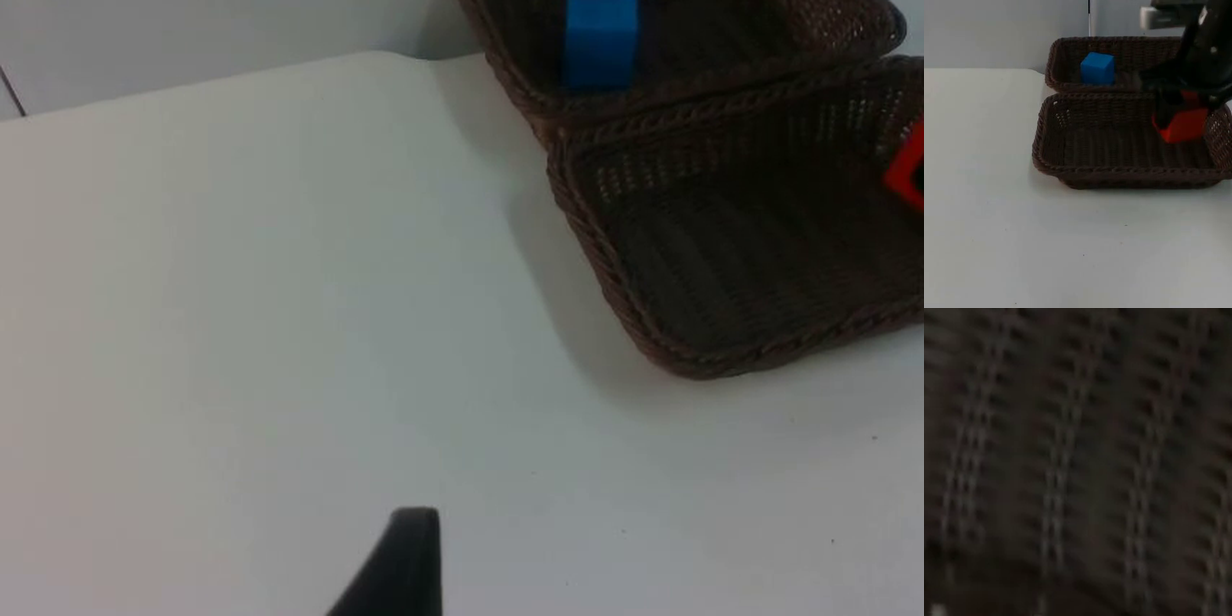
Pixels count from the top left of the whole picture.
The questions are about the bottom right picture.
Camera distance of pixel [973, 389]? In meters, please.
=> 0.215m
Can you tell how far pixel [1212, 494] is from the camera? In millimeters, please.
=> 207mm
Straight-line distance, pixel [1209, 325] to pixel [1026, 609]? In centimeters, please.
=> 8.2cm
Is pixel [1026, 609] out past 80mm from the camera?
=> Yep
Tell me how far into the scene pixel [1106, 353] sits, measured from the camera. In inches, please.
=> 8.3in
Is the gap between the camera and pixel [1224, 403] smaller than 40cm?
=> Yep
